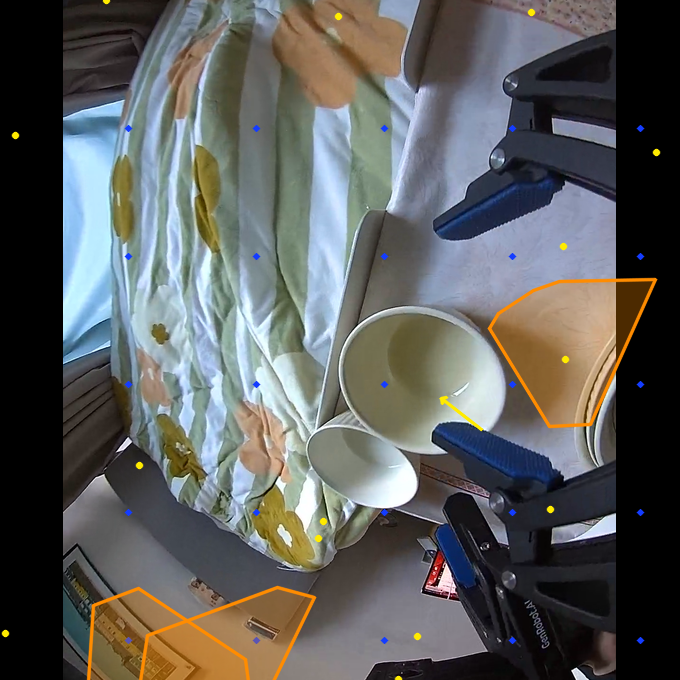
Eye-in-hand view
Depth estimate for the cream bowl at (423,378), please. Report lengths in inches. 9.2 inches or so.
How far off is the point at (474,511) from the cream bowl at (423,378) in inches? ~4.9 inches
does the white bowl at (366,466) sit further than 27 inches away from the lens No
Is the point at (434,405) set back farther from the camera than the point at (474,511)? Yes
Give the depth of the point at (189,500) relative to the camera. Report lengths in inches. Around 32.4 inches.
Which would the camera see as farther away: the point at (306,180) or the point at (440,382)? The point at (306,180), it's more distant.
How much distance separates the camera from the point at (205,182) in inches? It's about 15.5 inches away.
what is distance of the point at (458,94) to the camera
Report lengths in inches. 5.4 inches.
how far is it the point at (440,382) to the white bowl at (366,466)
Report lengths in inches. Roughly 5.5 inches in a straight line.
